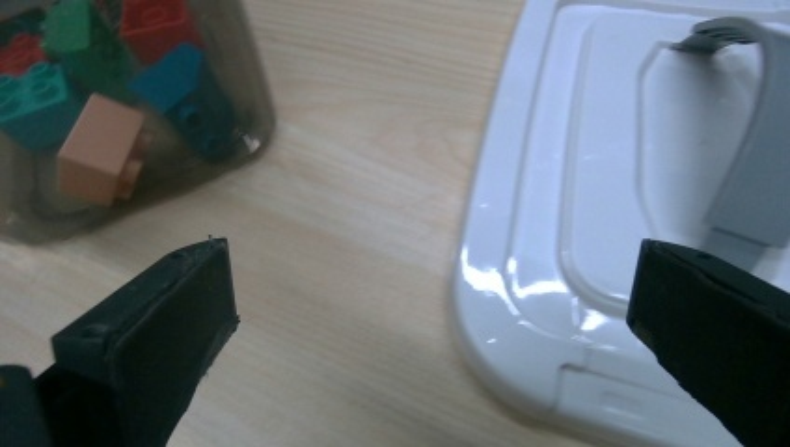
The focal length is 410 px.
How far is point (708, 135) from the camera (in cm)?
18.0
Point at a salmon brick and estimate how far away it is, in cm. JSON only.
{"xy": [99, 151], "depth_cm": 16.3}
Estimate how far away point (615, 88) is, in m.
0.198
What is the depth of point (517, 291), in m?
0.147
